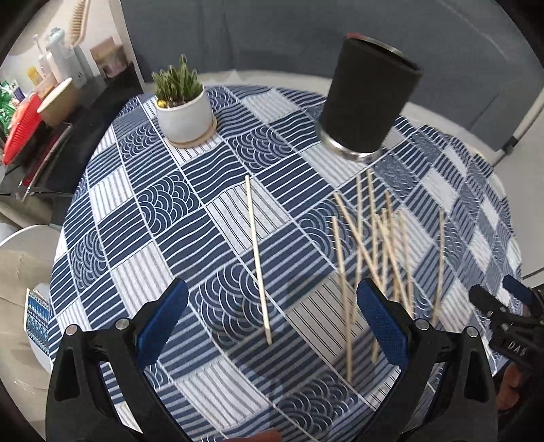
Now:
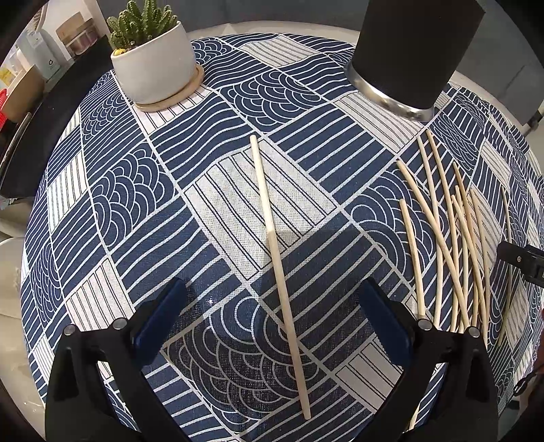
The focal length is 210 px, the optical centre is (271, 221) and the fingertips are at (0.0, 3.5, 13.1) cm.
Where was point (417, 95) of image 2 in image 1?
[363, 143]
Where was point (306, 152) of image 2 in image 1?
[277, 186]
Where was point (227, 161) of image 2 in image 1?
[231, 190]
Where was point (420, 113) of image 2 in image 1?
[367, 156]
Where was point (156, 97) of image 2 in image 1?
[185, 139]
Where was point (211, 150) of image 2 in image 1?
[222, 183]
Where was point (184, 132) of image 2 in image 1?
[204, 167]
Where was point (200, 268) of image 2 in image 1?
[213, 247]
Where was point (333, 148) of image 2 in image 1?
[294, 184]
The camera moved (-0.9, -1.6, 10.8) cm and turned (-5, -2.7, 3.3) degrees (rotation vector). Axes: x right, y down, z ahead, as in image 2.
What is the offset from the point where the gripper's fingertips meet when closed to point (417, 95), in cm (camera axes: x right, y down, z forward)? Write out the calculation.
In image 1: (363, 143)
Lens distortion: too large to triangulate
Depth by eye ≈ 13.7 cm
Right of the camera ≈ 14.1 cm
Down from the camera ≈ -12.2 cm
From the fingertips = (right, down, depth) − fingertips = (14.1, -12.2, 13.7) − (0.0, 3.5, 13.1) = (14.1, -15.7, 0.6) cm
Between the fingers? no
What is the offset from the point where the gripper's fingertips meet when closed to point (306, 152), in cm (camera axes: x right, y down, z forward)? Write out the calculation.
In image 1: (277, 186)
Lens distortion: too large to triangulate
Depth by eye ≈ 14.2 cm
Right of the camera ≈ 2.5 cm
Down from the camera ≈ -5.0 cm
From the fingertips = (right, down, depth) − fingertips = (2.5, -5.0, 14.2) − (0.0, 3.5, 13.1) = (2.5, -8.5, 1.1) cm
Between the fingers? no
